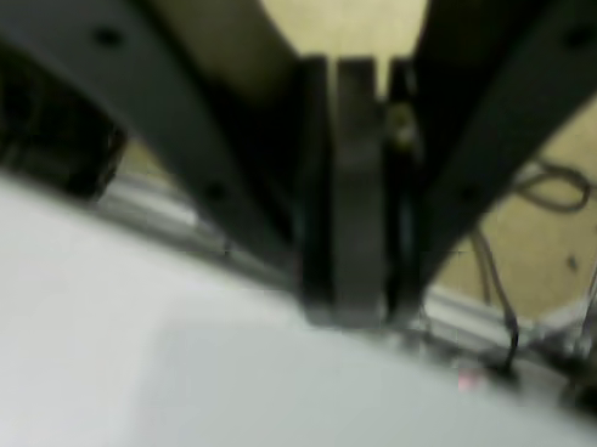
distance from camera to the point at (236,91):
0.071 m.
measured depth of the point at (338,390):
0.162 m.
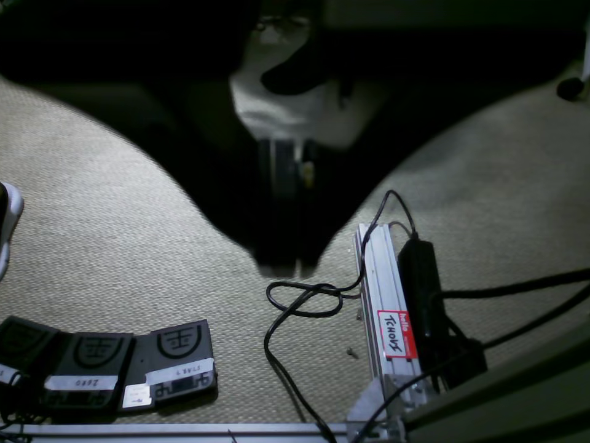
distance from camera to the point at (42,180):
0.747 m.
measured depth of the point at (219,305):
0.600 m.
